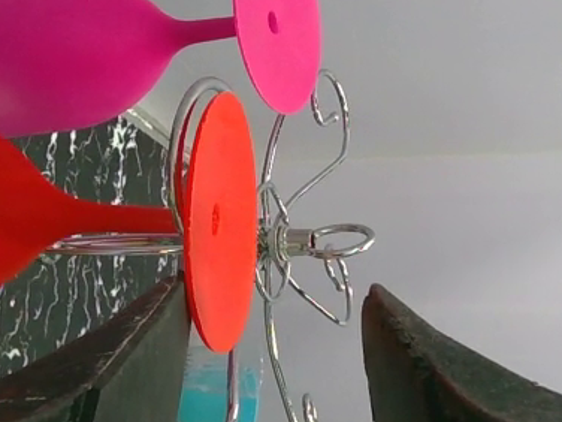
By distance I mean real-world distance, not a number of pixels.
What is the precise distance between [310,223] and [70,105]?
2.419ft

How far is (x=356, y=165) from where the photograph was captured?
3.259ft

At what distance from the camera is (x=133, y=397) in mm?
94

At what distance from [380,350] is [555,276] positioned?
825mm

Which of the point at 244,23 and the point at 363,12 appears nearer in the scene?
the point at 244,23

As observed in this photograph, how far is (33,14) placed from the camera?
0.25 m

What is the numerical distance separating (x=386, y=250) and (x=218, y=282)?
78.7cm

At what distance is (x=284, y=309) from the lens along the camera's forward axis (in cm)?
95.7

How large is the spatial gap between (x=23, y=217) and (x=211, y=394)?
543mm

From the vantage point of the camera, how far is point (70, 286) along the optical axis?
0.65 meters

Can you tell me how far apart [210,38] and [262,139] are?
27.30 inches

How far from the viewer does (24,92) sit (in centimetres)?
26.8

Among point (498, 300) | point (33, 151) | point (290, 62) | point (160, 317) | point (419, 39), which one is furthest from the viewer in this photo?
point (498, 300)

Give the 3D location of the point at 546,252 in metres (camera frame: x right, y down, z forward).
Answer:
(0.392, 0.061, 0.861)

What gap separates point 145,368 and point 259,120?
78.6cm

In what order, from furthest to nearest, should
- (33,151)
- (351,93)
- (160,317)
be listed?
(351,93) > (33,151) > (160,317)

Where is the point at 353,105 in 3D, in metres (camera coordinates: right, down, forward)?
(0.100, -0.145, 0.808)

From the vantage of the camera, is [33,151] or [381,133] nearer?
[33,151]

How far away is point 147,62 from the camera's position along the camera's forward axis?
261 millimetres

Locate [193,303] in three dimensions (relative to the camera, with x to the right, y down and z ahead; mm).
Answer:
(-22, 23, 149)

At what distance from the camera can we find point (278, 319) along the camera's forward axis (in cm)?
95.6

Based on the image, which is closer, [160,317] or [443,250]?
[160,317]

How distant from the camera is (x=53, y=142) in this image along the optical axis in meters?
0.62
